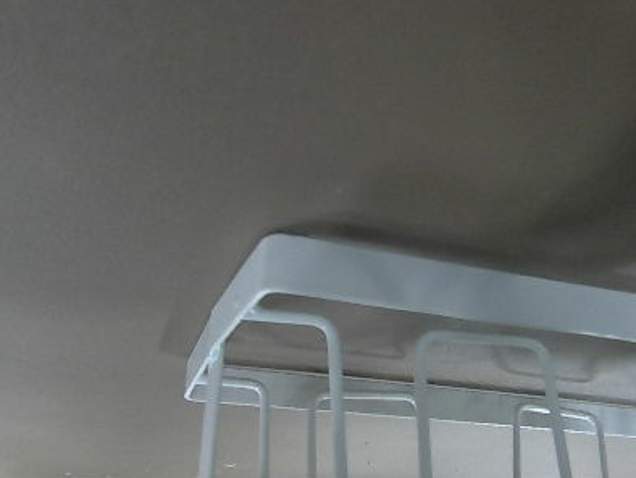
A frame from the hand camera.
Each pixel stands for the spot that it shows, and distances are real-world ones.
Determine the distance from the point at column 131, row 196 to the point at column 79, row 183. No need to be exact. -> 10 mm
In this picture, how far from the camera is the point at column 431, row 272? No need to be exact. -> 184 mm
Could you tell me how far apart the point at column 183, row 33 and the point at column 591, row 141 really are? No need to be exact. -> 73 mm
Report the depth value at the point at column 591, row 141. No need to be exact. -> 135 mm
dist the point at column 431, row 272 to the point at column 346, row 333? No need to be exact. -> 71 mm
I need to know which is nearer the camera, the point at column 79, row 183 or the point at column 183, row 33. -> the point at column 183, row 33
